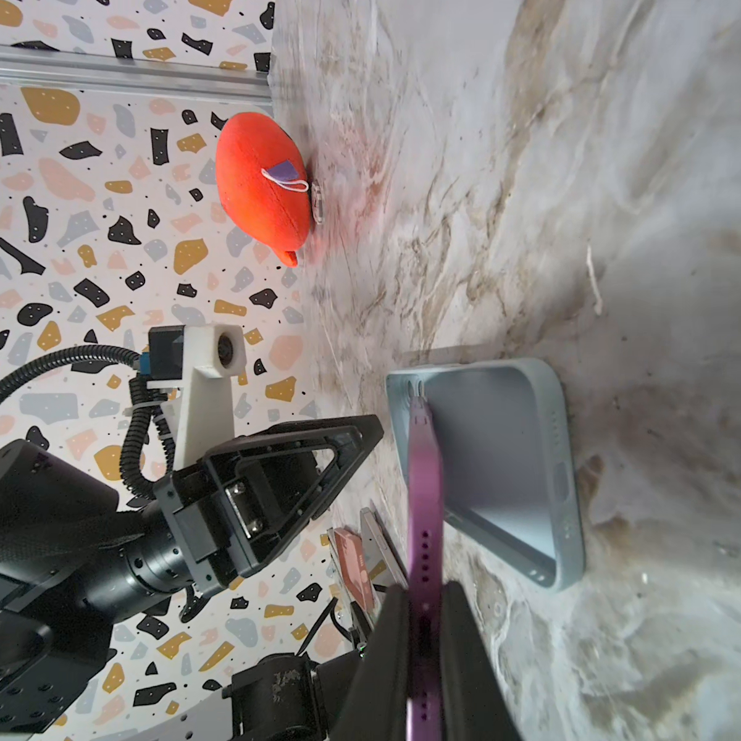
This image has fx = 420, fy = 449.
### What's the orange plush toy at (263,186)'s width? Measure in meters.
roughly 0.089 meters

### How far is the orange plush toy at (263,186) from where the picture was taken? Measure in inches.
Approximately 16.1 inches.

